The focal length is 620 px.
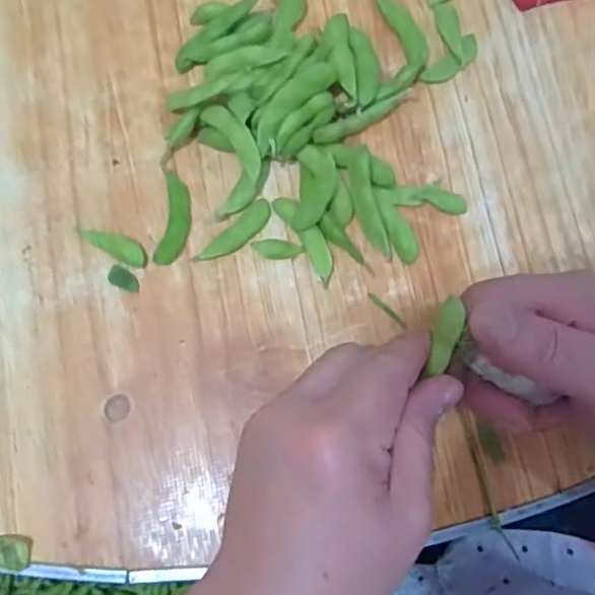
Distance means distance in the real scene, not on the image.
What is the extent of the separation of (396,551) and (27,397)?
0.662ft

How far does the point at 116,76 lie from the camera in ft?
1.121

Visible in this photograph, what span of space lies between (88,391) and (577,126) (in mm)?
288

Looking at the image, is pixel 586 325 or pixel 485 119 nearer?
pixel 586 325

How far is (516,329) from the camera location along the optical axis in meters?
0.210

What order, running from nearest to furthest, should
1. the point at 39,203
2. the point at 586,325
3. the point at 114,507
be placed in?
1. the point at 586,325
2. the point at 114,507
3. the point at 39,203

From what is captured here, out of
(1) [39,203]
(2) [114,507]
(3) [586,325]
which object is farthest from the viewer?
(1) [39,203]

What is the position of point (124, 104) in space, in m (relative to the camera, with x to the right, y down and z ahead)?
(-0.095, -0.106, 0.338)

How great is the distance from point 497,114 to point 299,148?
111 millimetres

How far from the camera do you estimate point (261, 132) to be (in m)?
0.312

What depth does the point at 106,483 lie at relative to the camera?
0.296 meters

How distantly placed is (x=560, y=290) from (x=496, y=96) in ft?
0.504

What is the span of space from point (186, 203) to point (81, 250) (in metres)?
0.059

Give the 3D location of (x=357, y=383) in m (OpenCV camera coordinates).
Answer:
(0.019, 0.027, 0.197)

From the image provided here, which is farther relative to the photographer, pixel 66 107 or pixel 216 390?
pixel 66 107

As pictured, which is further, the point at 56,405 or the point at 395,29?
the point at 395,29

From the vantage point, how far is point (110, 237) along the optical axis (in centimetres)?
31.7

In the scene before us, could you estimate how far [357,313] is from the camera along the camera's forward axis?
311mm

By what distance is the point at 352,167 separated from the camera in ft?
1.028

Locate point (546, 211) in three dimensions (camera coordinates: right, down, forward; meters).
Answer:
(0.129, -0.044, 0.320)

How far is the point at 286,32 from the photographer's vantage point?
13.31 inches

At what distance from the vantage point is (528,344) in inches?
8.20

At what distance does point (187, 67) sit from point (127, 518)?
0.776 ft
